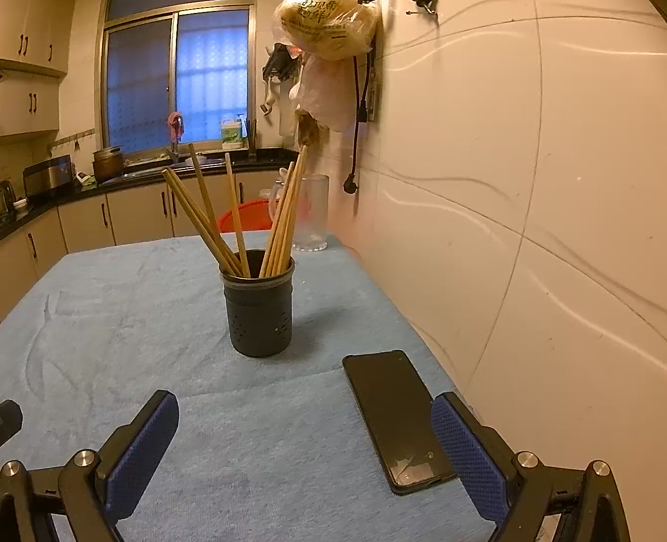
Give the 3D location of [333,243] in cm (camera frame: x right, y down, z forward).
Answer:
(0.1, -6.1, 67.3)

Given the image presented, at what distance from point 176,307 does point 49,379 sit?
21.9 centimetres

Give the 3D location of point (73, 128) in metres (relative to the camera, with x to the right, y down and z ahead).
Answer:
(-1.794, -1.114, 1.413)

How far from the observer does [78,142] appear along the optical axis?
4.834 ft

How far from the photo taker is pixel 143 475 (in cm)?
6.2

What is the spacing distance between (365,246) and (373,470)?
2.213ft

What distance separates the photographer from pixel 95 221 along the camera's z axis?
1319 mm

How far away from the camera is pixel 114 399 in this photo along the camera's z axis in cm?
23.6

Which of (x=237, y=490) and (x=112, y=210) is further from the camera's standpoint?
(x=112, y=210)

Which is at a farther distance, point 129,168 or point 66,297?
point 129,168

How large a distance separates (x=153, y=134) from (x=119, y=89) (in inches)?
19.75

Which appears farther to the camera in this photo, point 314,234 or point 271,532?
point 314,234

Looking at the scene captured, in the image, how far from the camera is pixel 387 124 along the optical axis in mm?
637

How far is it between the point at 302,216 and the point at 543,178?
444mm

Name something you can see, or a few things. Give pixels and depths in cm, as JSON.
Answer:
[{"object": "phone", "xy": [398, 419], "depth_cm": 25.3}, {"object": "holder", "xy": [259, 309], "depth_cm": 30.3}]

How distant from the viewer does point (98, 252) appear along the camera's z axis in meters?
0.584

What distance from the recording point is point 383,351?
35.4 cm

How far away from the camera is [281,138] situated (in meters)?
1.976
